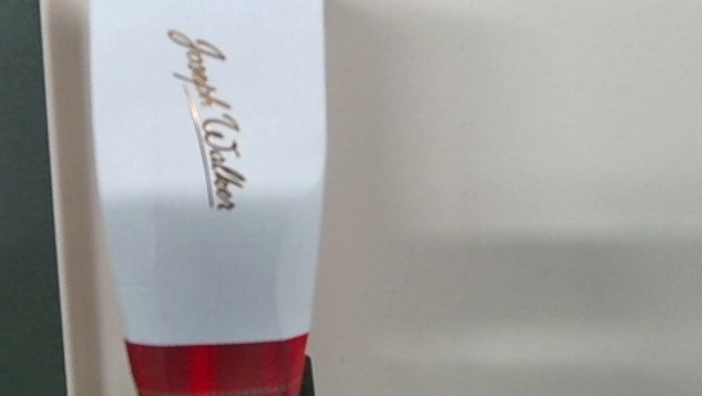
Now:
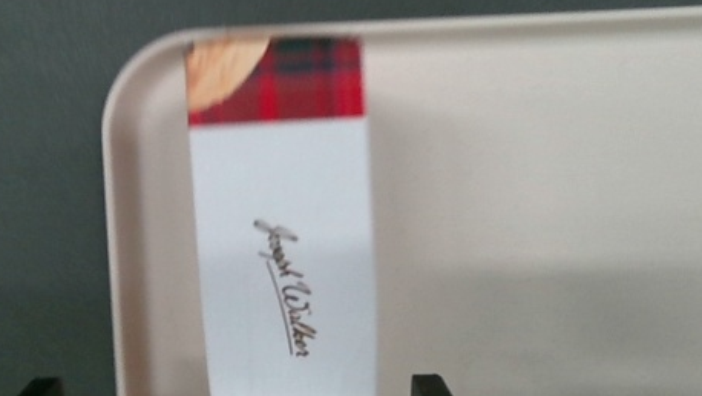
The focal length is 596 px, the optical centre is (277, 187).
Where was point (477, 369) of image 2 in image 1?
[407, 211]
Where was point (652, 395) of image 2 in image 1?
[569, 236]
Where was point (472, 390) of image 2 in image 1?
[402, 231]
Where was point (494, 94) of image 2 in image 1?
out of view
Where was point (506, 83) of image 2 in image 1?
out of view
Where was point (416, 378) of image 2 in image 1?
on the gripper
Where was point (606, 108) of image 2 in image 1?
out of view
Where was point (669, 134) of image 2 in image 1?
out of view
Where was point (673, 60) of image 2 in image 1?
out of view
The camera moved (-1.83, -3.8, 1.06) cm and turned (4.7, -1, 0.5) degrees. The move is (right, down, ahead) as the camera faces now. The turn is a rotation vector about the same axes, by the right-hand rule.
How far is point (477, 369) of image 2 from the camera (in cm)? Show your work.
Match in image 1: (407, 211)
Lens distortion: small
With the camera's turn undone = (407, 211) rotated by (-4.7, 1, -0.5) degrees = (419, 259)
Disparity in y = 259 - 369 = -110 px
Pixels from centre = 259 - 187 = 72 px
Depth = (focal length * move down - pixels from centre * move ahead) / disparity = (596 * (-3.8) - 72 * 1.06) / (-110) = (-2264.8 - 76.32) / (-110) = -2341.12 / (-110) = 21.3 cm
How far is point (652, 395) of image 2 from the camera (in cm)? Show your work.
Match in image 1: (569, 236)
Lens distortion: small
With the camera's turn undone = (569, 236) rotated by (-4.7, 1, -0.5) degrees = (586, 284)
Disparity in y = 284 - 395 = -111 px
Pixels from centre = 284 - 187 = 97 px
Depth = (focal length * move down - pixels from centre * move ahead) / disparity = (596 * (-3.8) - 97 * 1.06) / (-111) = (-2264.8 - 102.82) / (-111) = -2367.62 / (-111) = 21.3 cm
